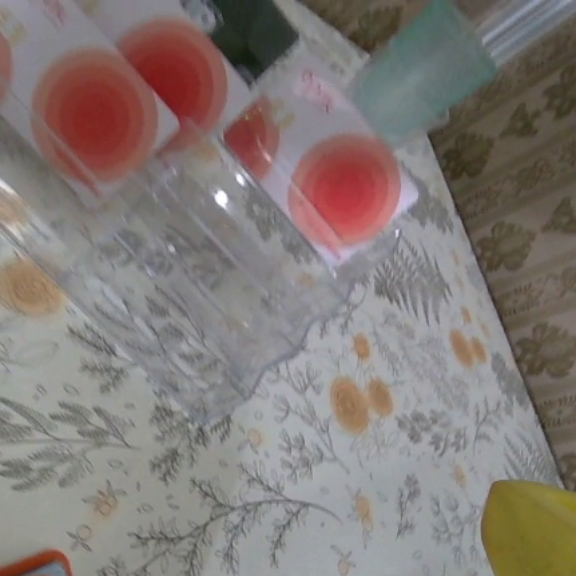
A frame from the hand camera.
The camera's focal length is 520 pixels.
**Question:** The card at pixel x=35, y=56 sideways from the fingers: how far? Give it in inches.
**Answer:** left by 3.0 in

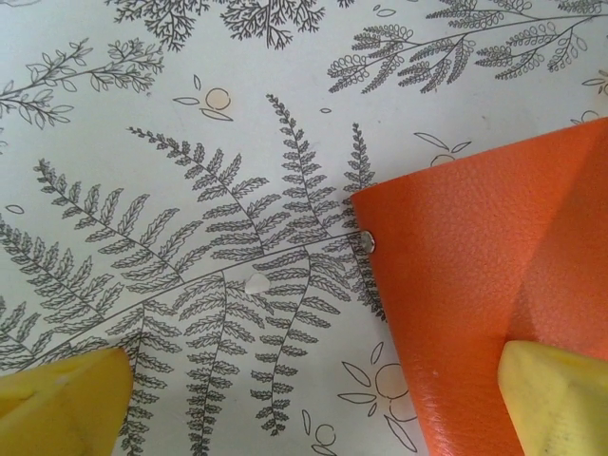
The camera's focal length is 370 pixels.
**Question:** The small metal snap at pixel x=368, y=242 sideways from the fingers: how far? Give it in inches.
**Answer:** right by 0.6 in

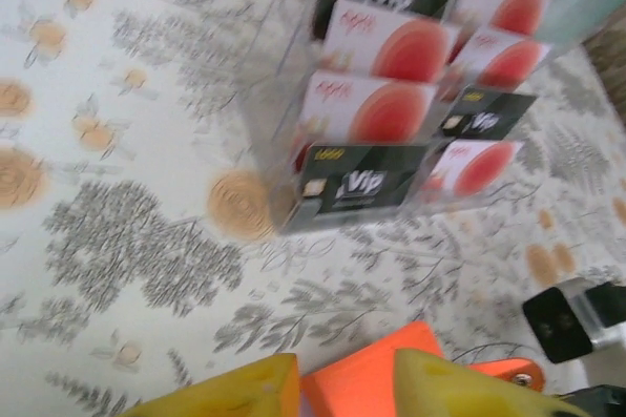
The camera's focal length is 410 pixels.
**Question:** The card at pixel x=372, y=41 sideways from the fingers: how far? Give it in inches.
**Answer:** right by 0.6 in

